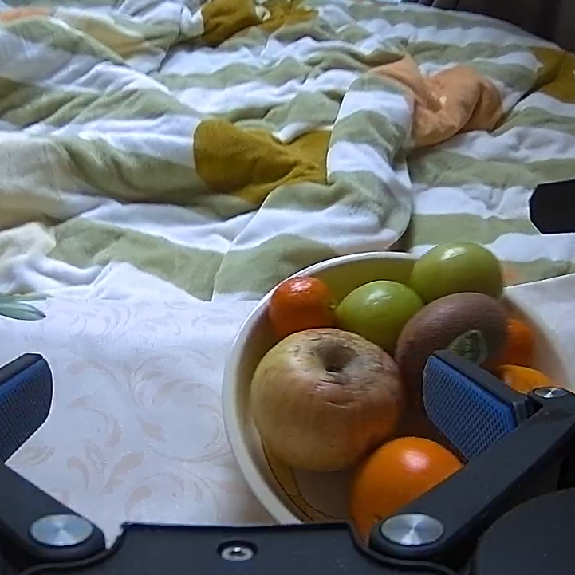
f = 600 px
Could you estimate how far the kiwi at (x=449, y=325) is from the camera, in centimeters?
I'd say 25.1 centimeters.
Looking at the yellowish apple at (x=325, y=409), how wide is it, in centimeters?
That'd be about 6.9 centimeters.
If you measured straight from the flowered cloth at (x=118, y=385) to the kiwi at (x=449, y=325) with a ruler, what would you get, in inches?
They're about 7.0 inches apart.
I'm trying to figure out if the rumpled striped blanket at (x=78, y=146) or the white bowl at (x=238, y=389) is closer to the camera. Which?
The white bowl is in front.
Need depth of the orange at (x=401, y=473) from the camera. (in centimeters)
The depth is 21.9 centimeters.
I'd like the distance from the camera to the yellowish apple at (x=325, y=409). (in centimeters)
23.8 centimeters.
